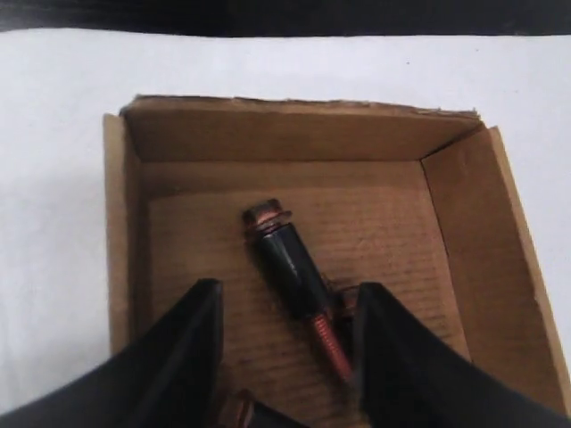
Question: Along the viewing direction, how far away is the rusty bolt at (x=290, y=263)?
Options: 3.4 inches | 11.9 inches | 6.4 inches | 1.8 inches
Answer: 6.4 inches

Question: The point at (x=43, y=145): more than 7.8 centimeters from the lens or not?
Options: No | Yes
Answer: Yes

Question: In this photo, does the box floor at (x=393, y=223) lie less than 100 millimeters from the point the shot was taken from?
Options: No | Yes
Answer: No

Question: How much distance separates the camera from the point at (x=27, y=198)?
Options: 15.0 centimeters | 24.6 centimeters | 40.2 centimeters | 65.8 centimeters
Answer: 15.0 centimeters

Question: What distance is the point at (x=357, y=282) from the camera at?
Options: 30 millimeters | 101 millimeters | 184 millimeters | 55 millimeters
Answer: 184 millimeters

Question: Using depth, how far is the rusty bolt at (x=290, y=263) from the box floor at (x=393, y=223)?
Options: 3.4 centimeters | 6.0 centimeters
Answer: 6.0 centimeters

